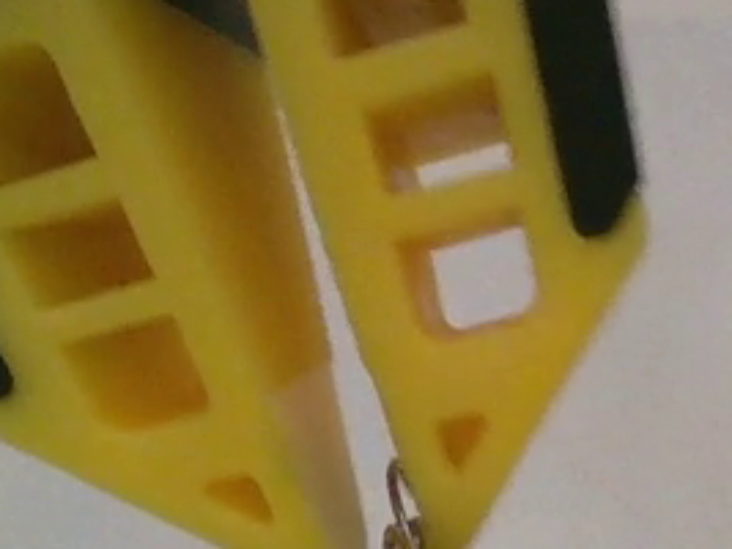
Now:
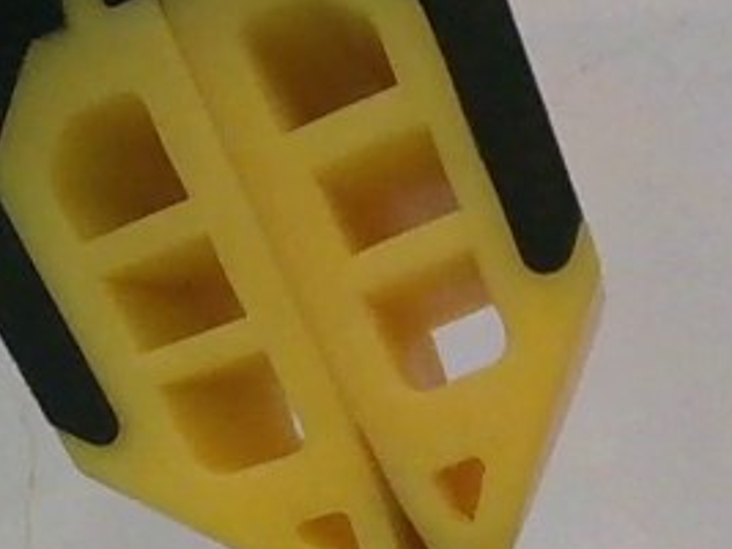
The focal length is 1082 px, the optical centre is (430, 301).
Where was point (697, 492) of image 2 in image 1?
[665, 471]
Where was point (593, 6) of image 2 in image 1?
out of view
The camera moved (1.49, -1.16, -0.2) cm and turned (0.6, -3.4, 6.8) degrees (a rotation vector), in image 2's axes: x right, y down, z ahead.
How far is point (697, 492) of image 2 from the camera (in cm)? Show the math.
Match in image 1: (665, 471)
Lens distortion: small
Corrected for the turn = (665, 471) rotated by (-0.6, 3.4, -6.8) degrees = (753, 452)
Shift in x = 753 − 697 = 56 px
Pixels from centre = 753 − 430 = 323 px
Depth = (focal length × move right − pixels from centre × move ahead) / shift = (1082 × 1.49 − 323 × (-0.2)) / 56 = (1612.18 − (-64.6)) / 56 = 1676.78 / 56 = 29.9 cm
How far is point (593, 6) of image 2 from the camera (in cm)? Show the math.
Match in image 1: out of view, so can't triangulate
Depth by eye ≈ 51.4 cm
